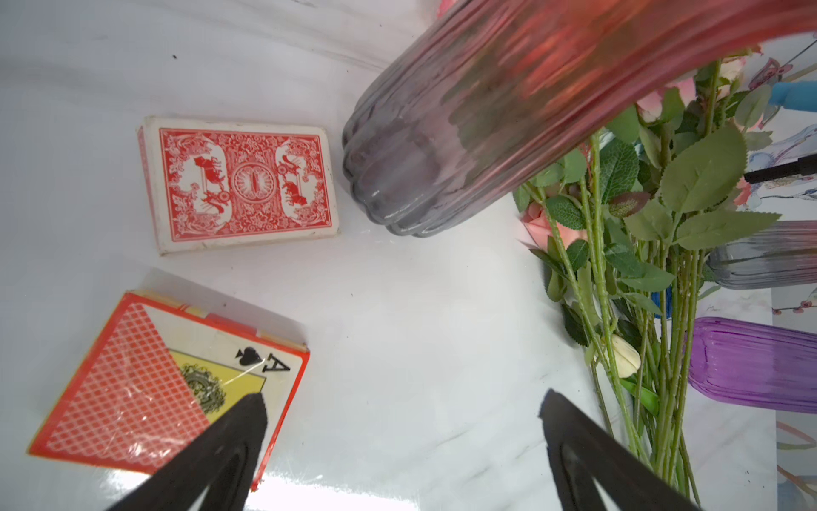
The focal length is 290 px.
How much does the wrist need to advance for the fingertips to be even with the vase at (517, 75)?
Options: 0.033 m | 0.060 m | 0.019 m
0.060 m

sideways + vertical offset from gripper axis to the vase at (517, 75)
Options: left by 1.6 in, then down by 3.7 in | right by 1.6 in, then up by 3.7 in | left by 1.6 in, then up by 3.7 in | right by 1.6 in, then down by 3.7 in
right by 1.6 in, then up by 3.7 in

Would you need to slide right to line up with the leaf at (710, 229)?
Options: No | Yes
Yes

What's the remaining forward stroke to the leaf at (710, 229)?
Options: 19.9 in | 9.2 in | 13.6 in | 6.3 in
6.3 in

